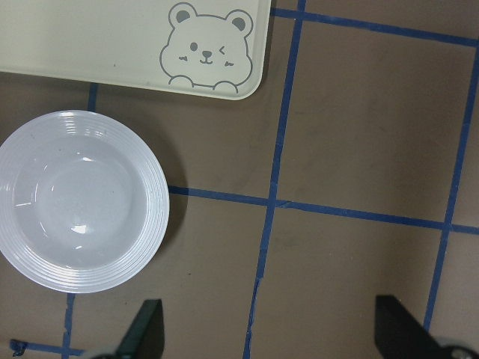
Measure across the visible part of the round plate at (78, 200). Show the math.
Real span: about 22.5 cm
Edges: (84, 111), (84, 293)
Apparent span = 293 - 111 = 182 px
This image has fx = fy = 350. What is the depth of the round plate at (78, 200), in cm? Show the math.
Distance = focal length * real span / apparent span = 350 * 22.5 / 182 = 43.3 cm
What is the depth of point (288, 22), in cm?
43.5
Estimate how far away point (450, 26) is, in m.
0.439
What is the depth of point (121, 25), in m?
0.430
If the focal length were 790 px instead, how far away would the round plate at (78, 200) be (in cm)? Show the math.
Distance = focal length * real span / apparent span = 790 * 22.5 / 182 = 97.7 cm
